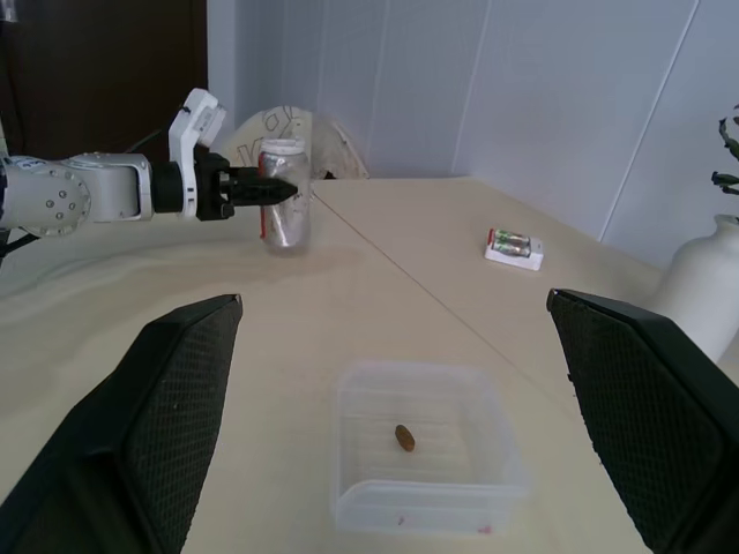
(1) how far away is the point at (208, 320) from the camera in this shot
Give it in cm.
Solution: About 8.3 centimeters
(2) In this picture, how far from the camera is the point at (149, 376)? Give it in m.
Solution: About 0.065 meters
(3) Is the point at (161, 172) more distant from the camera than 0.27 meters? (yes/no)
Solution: Yes
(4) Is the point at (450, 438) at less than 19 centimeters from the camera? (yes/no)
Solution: No
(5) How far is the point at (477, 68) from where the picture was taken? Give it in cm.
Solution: About 91.6 centimeters
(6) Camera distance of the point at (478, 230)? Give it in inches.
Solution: About 27.4 inches
